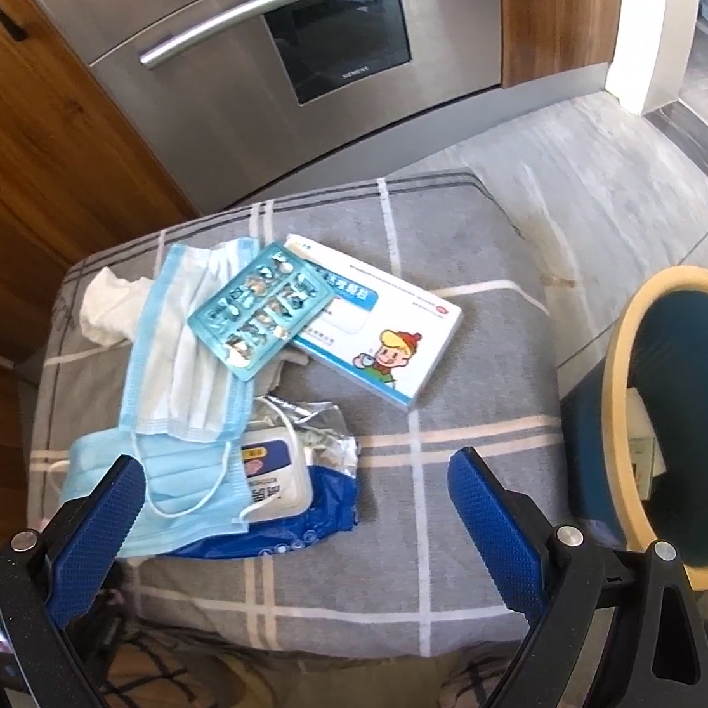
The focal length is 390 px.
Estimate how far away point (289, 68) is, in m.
0.412
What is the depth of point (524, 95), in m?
0.569
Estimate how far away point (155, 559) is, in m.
0.286
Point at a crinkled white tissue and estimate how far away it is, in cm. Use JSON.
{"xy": [108, 304], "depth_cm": 33.4}
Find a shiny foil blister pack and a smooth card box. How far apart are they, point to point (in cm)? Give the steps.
Shiny foil blister pack: at (259, 311), depth ≈ 28.6 cm
Smooth card box: at (387, 335), depth ≈ 27.2 cm
Gap in the image plane ≈ 9.4 cm
Depth gap = 28.6 - 27.2 = 1.4 cm
Distance = √(gap in the image plane² + depth gap²) = √(9.4² + 1.4²) = 9.5 cm
